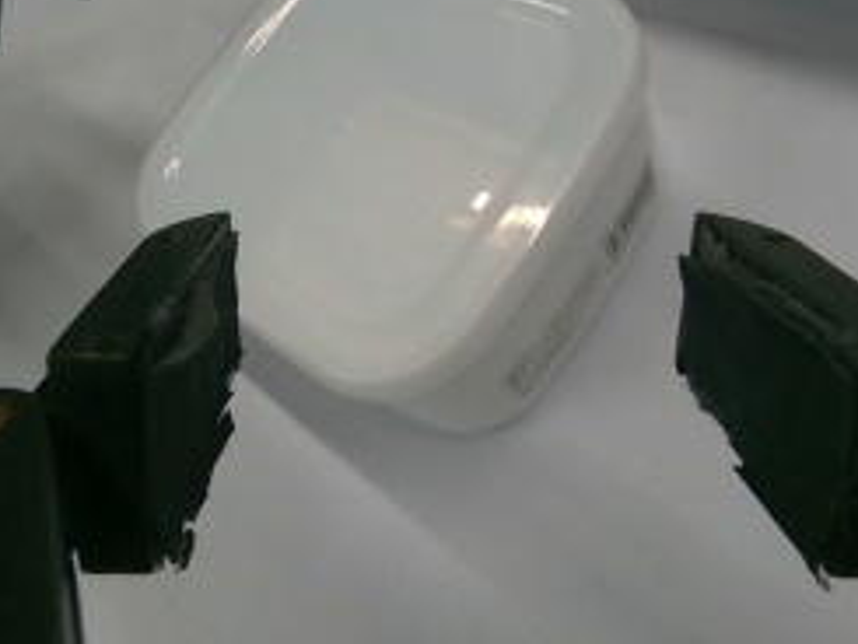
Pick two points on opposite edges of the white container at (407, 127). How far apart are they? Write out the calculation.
Physical span ~ 13.0 cm
Edge pixels: (237, 36), (610, 284)
Span in pixels = sqrt((610 - 237)**2 + (284 - 36)**2) = 448 px
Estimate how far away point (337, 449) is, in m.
0.228
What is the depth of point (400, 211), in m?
0.177
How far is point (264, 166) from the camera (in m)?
0.202
